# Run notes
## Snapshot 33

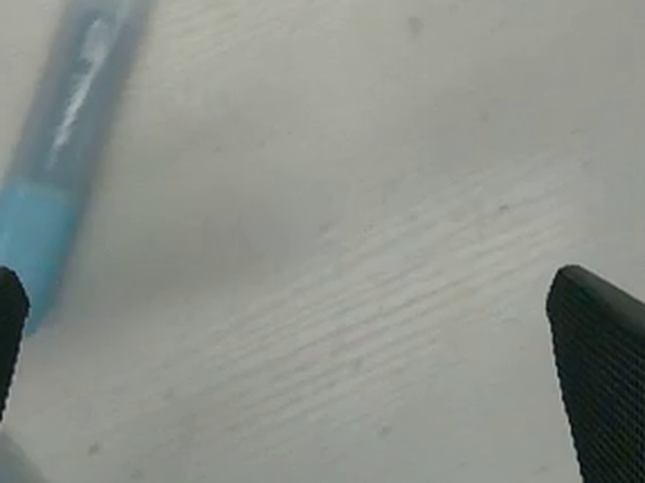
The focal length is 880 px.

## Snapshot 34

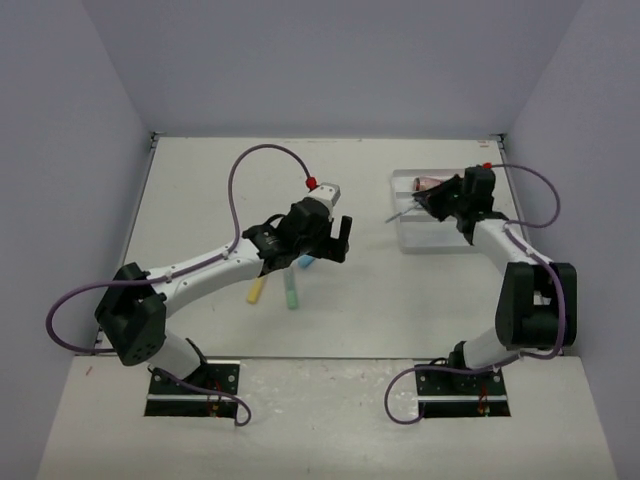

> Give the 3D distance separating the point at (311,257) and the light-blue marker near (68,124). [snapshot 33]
approx. 3.4 inches
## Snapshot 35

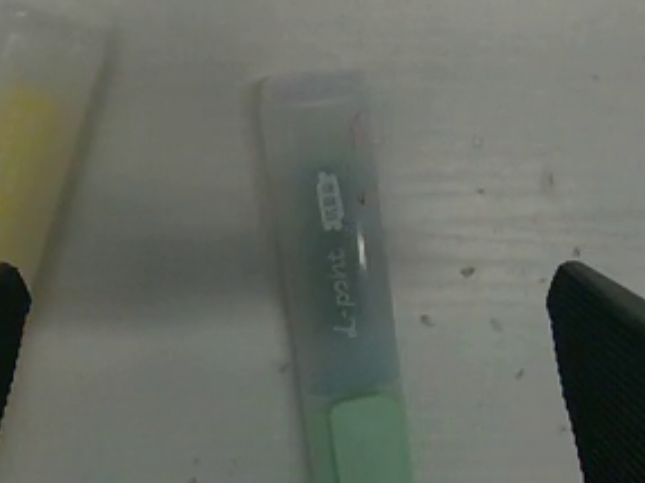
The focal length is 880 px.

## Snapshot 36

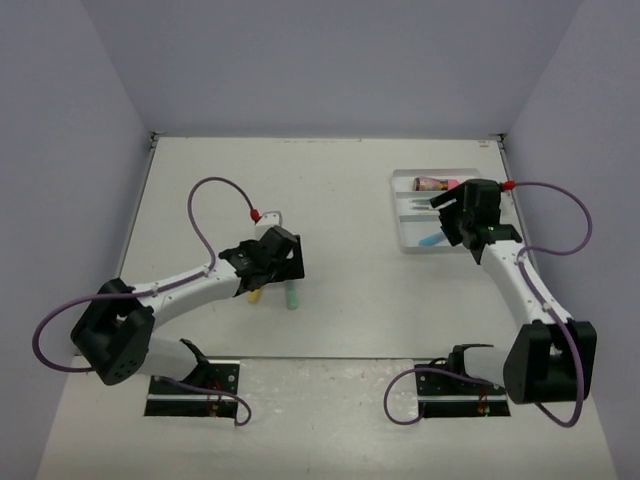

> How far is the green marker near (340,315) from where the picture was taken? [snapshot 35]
approx. 7.9 inches
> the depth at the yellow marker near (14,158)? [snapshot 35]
approx. 7.1 inches
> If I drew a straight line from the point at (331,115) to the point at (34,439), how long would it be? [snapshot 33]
approx. 5.4 inches
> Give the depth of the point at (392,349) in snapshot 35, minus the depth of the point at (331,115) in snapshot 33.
-2.9 inches
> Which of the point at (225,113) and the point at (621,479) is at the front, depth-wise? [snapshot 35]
the point at (621,479)
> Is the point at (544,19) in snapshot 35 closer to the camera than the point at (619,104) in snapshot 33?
yep
